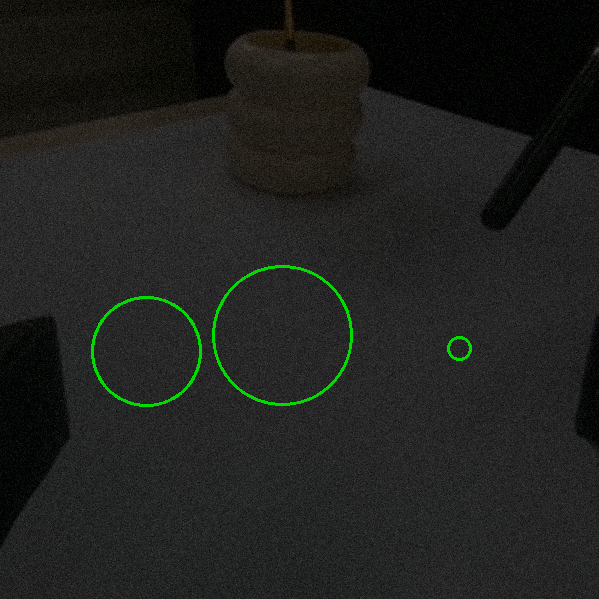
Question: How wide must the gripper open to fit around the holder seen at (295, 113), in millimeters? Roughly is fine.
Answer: 99

